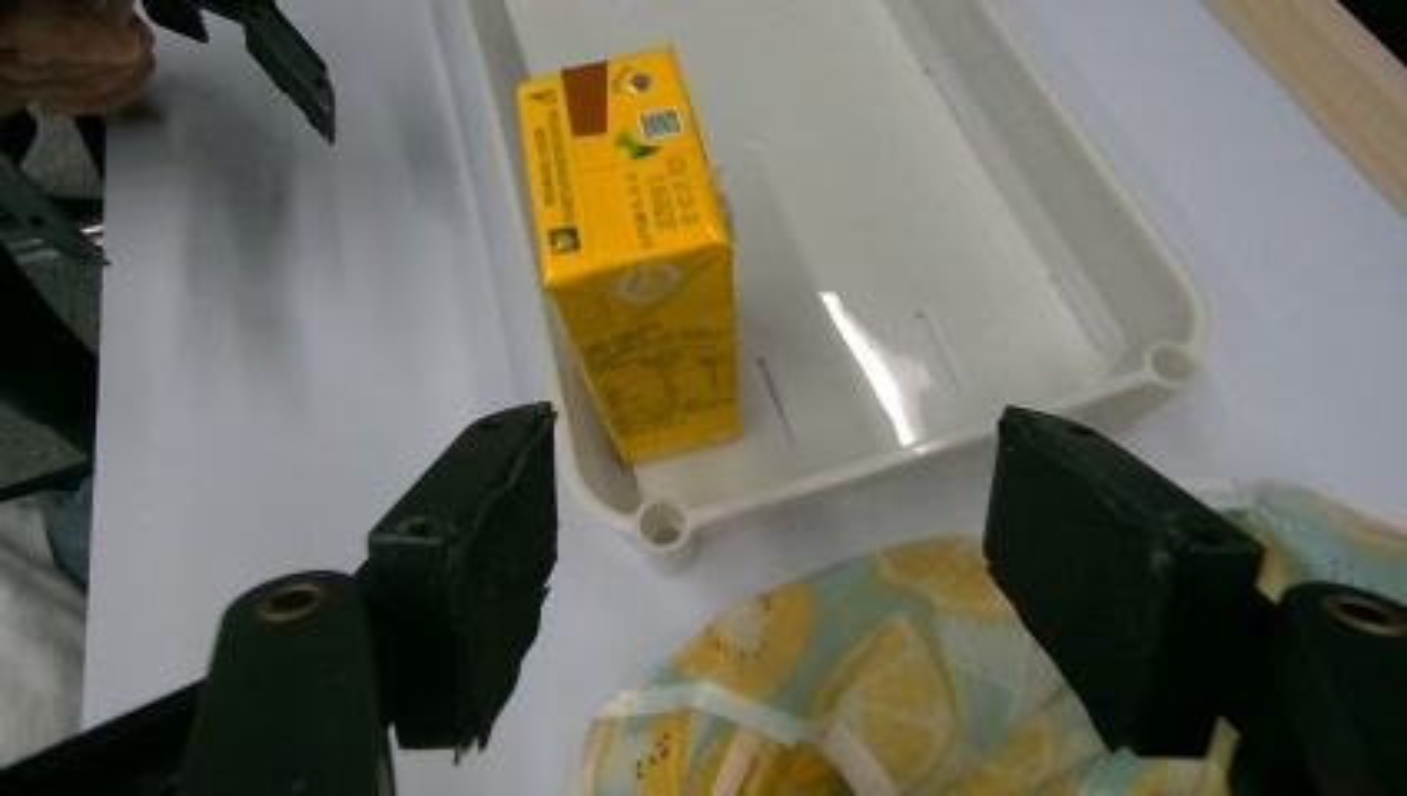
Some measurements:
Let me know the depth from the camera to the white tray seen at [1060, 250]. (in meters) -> 0.283 m from the camera.
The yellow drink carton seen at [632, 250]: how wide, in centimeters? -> It measures about 3.9 cm.
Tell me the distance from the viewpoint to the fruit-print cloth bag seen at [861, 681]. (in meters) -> I'd estimate 0.155 m.
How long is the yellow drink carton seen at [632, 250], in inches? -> Probably 4.7 in.
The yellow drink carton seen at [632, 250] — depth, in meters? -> Its depth is about 0.153 m.
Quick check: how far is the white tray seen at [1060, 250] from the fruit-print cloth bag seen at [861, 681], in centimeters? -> 20.5 cm or so.
